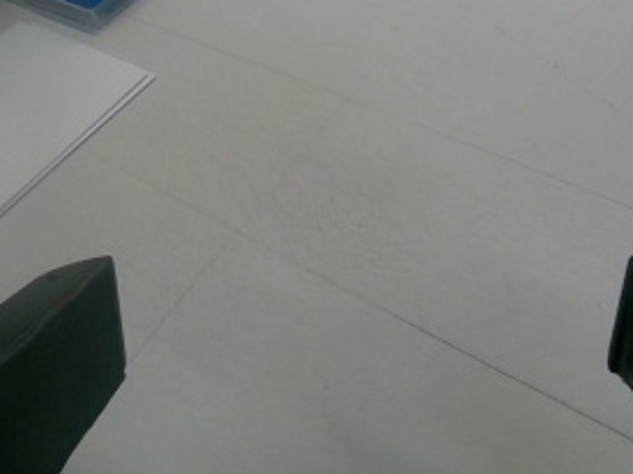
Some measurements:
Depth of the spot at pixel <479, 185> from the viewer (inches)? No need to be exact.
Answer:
approximately 9 inches
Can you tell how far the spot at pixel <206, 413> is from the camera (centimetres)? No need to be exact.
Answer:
approximately 17 centimetres
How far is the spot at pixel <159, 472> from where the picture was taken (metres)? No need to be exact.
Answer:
approximately 0.16 metres
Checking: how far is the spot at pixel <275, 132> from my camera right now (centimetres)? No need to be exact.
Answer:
approximately 24 centimetres
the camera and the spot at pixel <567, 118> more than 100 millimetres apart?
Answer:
yes
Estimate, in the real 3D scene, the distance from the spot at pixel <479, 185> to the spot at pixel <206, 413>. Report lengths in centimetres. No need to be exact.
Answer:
approximately 15 centimetres
